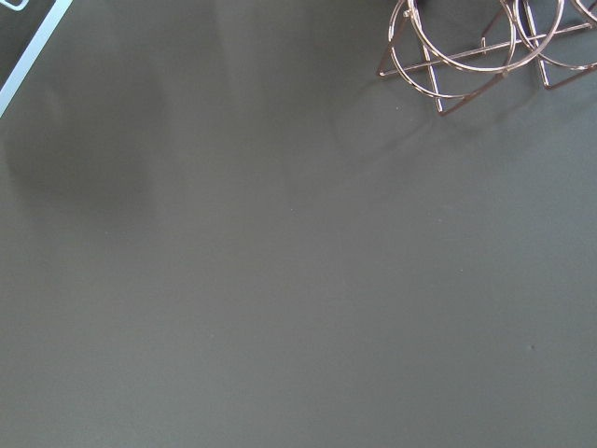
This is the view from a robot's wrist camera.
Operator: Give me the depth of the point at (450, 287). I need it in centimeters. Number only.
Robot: 36.4
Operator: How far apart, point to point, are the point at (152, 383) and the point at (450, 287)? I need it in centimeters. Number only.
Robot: 26.5
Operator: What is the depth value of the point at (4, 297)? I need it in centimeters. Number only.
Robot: 37.0
